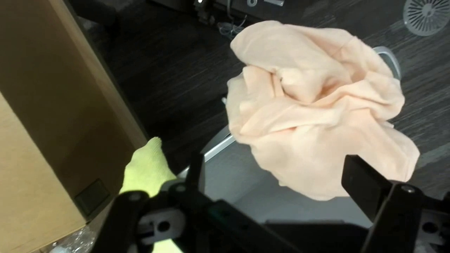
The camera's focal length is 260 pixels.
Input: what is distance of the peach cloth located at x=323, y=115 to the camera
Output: roughly 209 millimeters
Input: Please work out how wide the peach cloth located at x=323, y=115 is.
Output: roughly 164 millimeters
